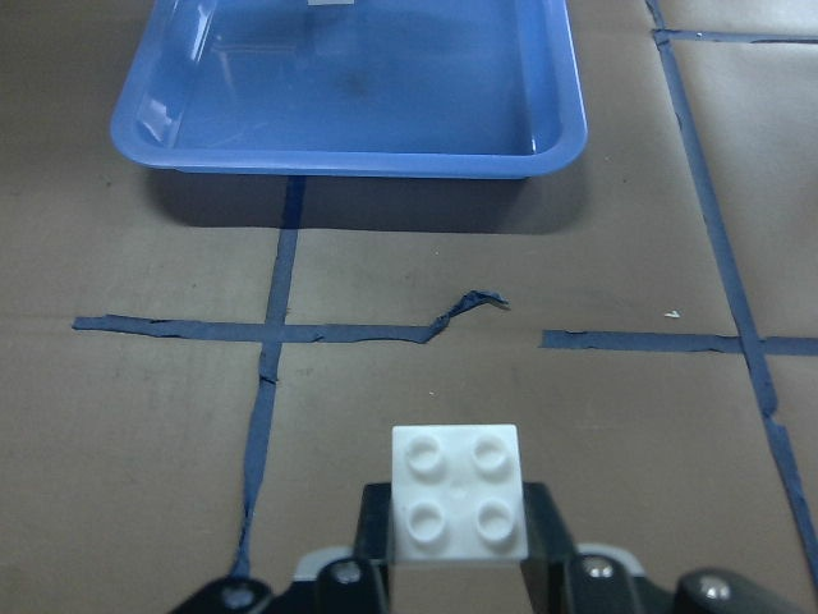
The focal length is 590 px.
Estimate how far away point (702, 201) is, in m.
0.342
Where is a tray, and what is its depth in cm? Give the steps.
Pixel: (347, 154)
Edge pixels: (123, 89), (580, 89)
Size in the image = 580 - 123 = 457 px
True size: about 26.1 cm
Distance = focal length * true size / size in the image = 590 * 26.1 / 457 = 33.7 cm
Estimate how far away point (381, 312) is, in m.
0.304
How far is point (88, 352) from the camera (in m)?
0.293
